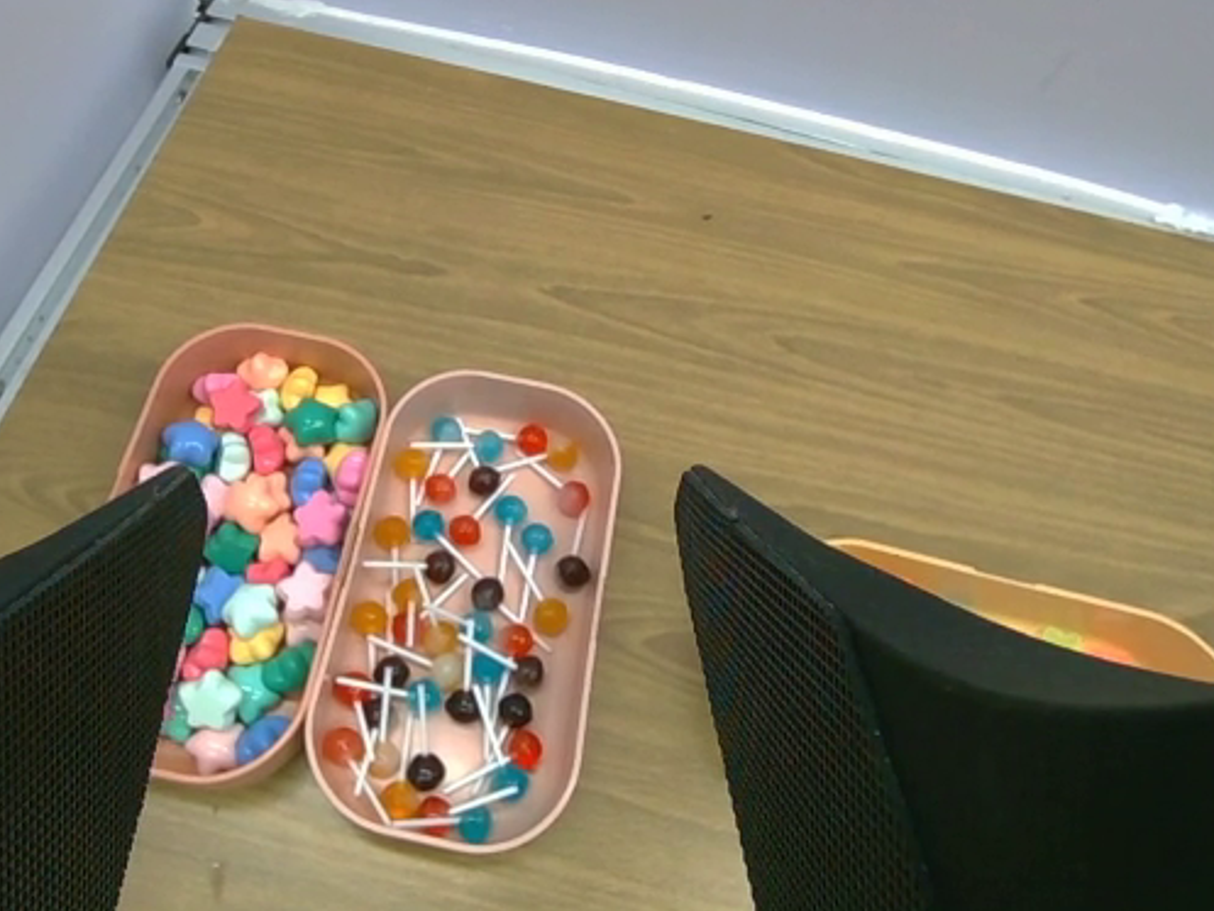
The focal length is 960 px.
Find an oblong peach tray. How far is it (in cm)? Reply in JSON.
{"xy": [487, 401], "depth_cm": 43.9}
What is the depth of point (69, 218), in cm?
55.3
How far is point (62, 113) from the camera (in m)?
0.526
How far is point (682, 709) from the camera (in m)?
0.398
